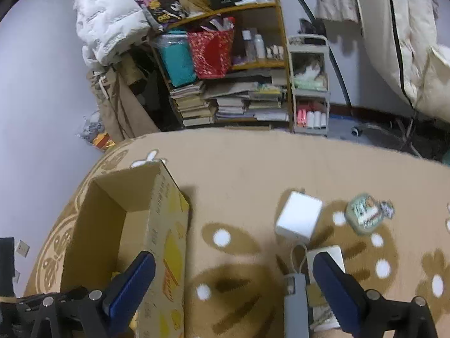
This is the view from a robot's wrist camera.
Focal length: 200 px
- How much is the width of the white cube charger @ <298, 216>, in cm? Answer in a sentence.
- The real width of the white cube charger @ <298, 216> is roughly 5.2 cm.
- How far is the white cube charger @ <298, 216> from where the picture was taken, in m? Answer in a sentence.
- The depth of the white cube charger @ <298, 216> is 0.256 m.
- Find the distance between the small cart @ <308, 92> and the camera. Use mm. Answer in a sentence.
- From where the picture was taken, the small cart @ <308, 92> is about 786 mm away.
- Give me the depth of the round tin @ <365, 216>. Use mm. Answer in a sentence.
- The distance between the lens and the round tin @ <365, 216> is 227 mm.
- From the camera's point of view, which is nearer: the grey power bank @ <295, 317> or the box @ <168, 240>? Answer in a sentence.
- Between the grey power bank @ <295, 317> and the box @ <168, 240>, the one closer to the camera is the grey power bank.
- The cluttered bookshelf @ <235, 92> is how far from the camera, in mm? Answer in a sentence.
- The distance between the lens and the cluttered bookshelf @ <235, 92> is 942 mm.
